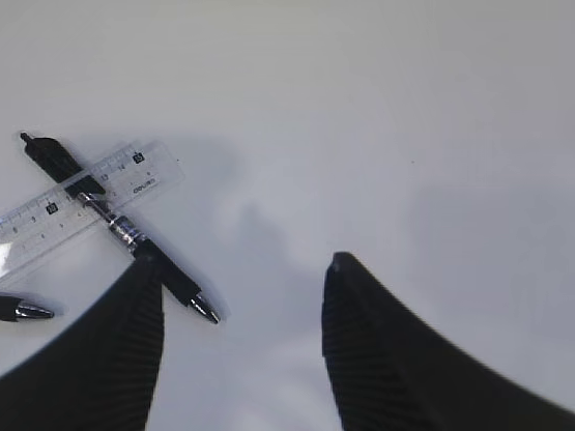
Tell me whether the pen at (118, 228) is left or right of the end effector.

My answer: left.

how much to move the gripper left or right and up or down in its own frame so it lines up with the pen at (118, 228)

Move 0.059 meters left and 0.062 meters down.

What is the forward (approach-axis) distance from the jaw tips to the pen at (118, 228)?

Approx. 0.121 meters.

